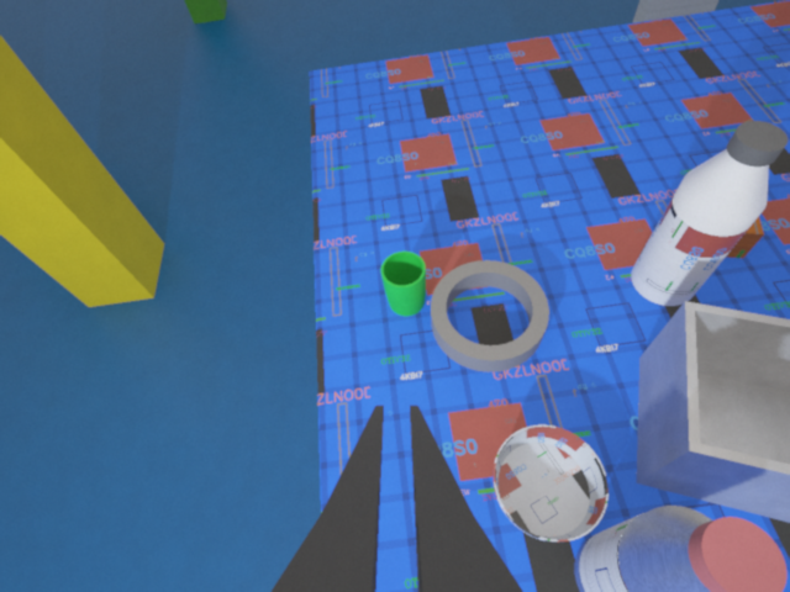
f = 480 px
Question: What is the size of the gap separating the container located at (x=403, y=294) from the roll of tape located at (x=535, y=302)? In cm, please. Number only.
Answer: 0.8

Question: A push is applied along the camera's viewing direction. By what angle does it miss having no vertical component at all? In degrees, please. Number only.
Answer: 57

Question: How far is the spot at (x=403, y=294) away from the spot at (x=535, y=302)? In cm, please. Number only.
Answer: 11.7

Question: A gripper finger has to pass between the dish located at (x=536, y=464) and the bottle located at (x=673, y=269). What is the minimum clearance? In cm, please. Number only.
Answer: 16.5

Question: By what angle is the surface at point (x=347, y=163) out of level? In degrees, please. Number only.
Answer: 0

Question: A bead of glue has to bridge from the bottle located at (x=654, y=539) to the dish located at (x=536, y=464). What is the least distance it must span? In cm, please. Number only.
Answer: 0.4

